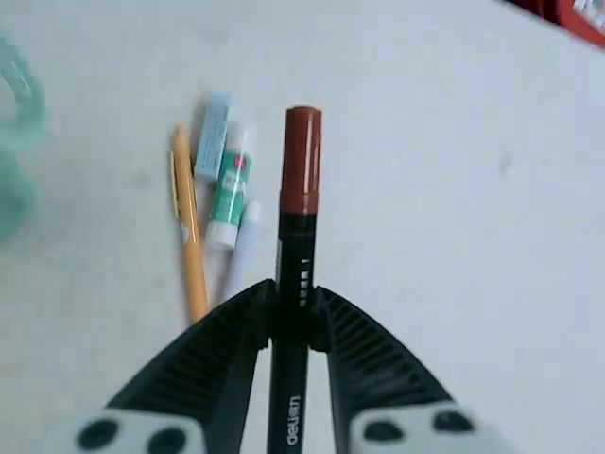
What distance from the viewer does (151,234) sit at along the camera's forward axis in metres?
0.264

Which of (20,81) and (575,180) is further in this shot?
(575,180)

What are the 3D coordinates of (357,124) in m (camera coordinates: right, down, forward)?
(0.035, -0.078, 0.322)

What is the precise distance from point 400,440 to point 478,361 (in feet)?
0.920

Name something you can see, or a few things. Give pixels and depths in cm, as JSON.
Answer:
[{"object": "brown-capped marker", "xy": [301, 161], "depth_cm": 11.7}]

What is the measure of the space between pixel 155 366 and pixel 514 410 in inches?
12.51

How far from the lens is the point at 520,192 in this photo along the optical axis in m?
0.362

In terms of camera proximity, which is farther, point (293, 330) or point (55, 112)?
point (55, 112)

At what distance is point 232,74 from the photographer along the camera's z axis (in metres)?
0.295

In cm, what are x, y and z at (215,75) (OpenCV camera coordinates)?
(-6.5, -10.3, 29.1)

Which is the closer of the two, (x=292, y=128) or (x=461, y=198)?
(x=292, y=128)

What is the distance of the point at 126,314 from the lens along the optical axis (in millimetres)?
253

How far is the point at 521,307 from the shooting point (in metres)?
0.342

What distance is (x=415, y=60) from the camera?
34.6 centimetres

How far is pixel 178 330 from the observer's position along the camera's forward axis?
0.261m

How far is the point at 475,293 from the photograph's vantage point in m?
0.331

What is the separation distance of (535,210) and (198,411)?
358 millimetres

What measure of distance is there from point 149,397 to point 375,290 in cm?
23.7
